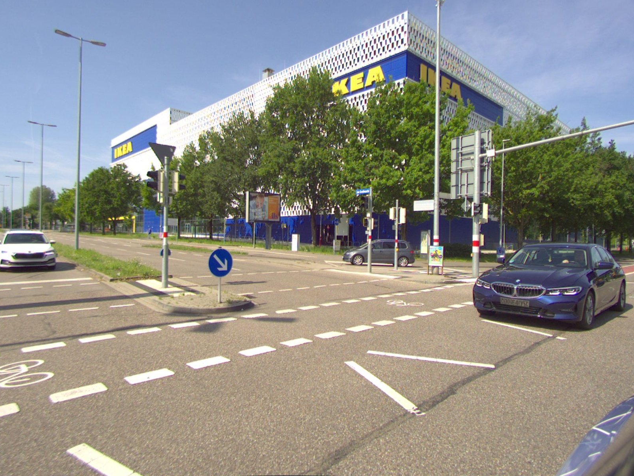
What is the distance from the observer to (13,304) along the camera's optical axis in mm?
7906

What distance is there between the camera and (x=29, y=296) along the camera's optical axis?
883cm

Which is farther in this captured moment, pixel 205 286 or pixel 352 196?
pixel 352 196

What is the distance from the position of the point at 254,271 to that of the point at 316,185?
30.4 metres

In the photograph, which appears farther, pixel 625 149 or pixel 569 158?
pixel 625 149

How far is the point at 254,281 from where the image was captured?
12.8 meters

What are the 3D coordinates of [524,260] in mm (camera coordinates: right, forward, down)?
(4759, 9451, 495)

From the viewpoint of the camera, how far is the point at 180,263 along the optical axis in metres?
18.9

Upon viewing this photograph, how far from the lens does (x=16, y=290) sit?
9.63m

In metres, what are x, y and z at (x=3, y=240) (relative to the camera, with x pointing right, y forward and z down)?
(-11.76, 13.98, 0.10)

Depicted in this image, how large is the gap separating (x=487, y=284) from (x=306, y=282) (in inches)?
247

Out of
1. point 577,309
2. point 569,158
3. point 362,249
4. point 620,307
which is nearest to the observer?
point 577,309

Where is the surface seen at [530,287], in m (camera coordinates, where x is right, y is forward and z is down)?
(3.68, 7.09, 0.82)

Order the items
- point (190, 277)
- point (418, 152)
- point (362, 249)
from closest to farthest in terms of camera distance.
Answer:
point (190, 277) → point (362, 249) → point (418, 152)

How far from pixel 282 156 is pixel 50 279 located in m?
29.0

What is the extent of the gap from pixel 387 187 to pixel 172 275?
2212cm

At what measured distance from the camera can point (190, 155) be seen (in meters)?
61.0

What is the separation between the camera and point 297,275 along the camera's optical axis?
1491 centimetres

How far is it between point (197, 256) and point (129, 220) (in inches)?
2250

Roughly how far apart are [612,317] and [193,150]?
192 ft

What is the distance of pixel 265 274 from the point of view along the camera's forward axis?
14897mm

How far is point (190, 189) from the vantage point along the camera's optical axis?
209ft
